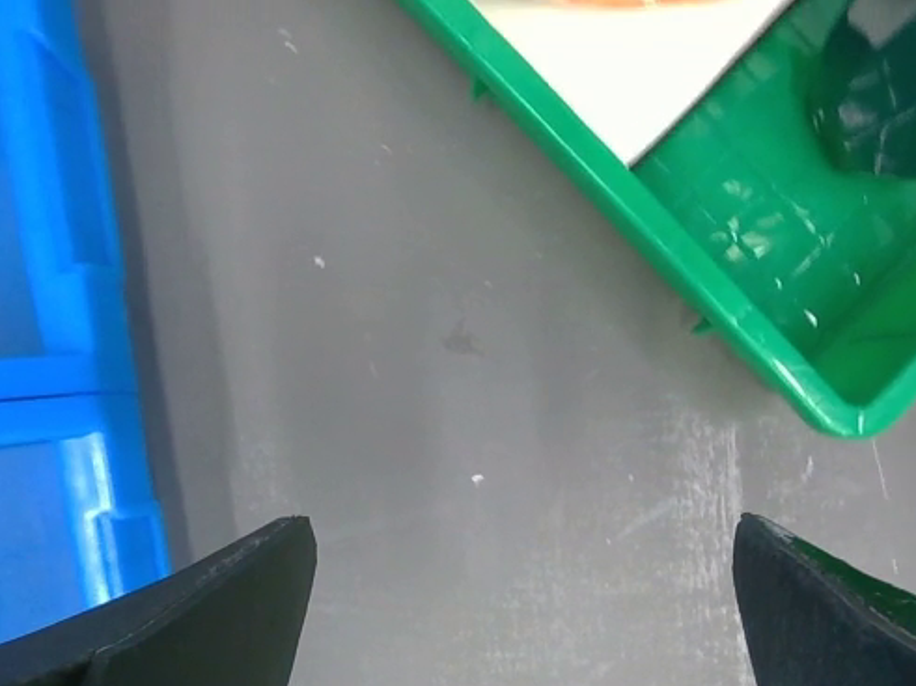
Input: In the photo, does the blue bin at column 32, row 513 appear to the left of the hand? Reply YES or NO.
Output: YES.
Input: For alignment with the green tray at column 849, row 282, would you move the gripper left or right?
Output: That's right.
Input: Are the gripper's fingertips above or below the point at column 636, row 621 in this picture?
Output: The gripper's fingertips appear above the point at column 636, row 621 in the picture.
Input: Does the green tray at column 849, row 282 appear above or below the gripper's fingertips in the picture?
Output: The green tray at column 849, row 282 appears above the gripper's fingertips in the picture.
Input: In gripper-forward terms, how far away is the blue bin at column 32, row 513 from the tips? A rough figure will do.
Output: Still 3 inches.
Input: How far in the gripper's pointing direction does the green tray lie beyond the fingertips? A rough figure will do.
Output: Still 6 inches.
